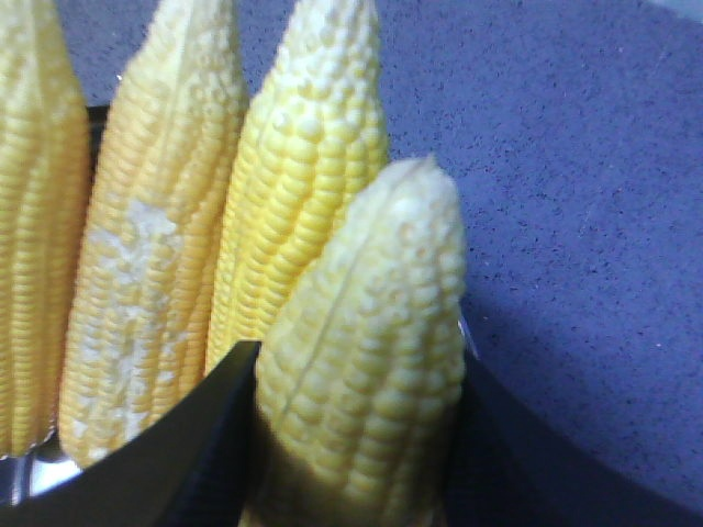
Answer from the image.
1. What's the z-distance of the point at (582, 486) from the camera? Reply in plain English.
In this image, the depth of the point at (582, 486) is roughly 6.9 centimeters.
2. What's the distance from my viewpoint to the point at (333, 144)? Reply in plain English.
From the lens, the point at (333, 144) is about 13.4 centimeters away.
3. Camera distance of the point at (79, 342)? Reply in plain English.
The point at (79, 342) has a depth from the camera of 18.7 centimeters.
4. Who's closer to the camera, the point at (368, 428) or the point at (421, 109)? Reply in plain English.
Of the two, the point at (368, 428) and the point at (421, 109), the one nearest the camera is the point at (368, 428).
